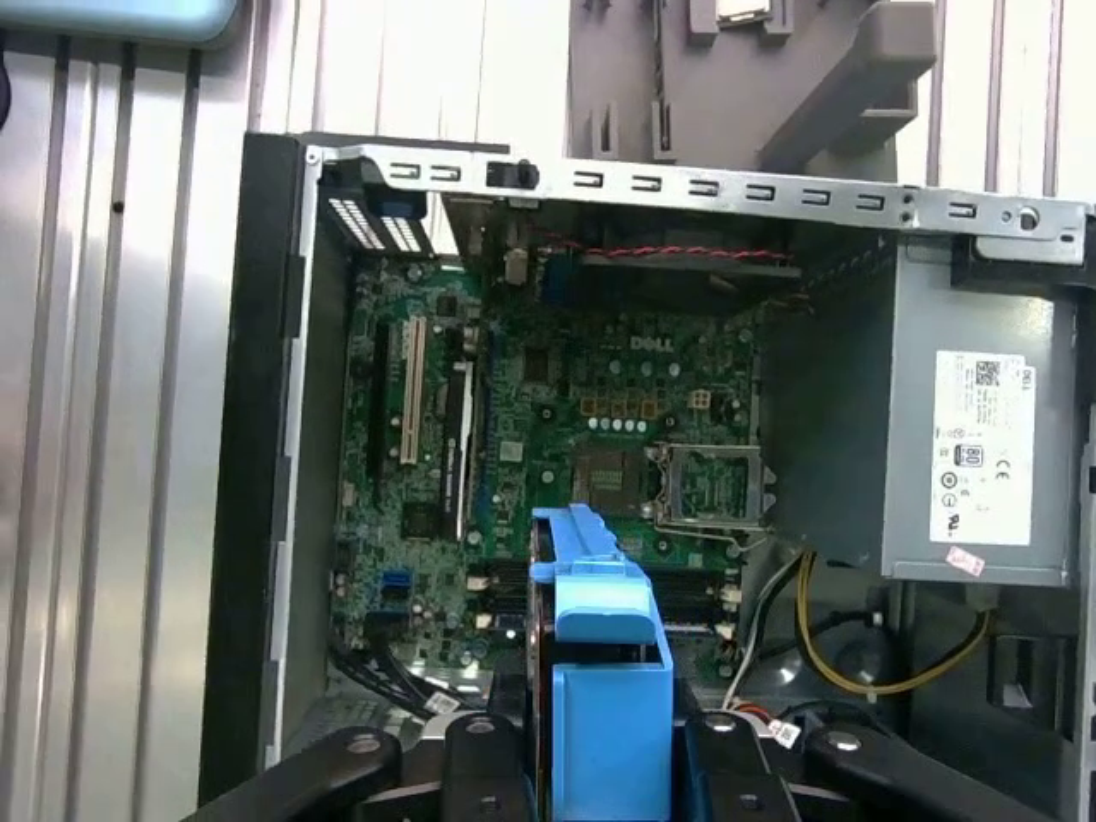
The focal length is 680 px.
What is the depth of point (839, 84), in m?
0.322
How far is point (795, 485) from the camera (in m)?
0.360
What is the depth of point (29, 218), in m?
0.418
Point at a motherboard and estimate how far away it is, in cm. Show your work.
Pixel: (504, 401)
Endpoints: (343, 453), (767, 478)
Span in pixels = √((767 - 343)² + (478 - 453)²) = 425 px
True span ≈ 24.7 cm
Depth = focal length × true span / span in pixels = 680 × 24.7 / 425 = 39.5 cm
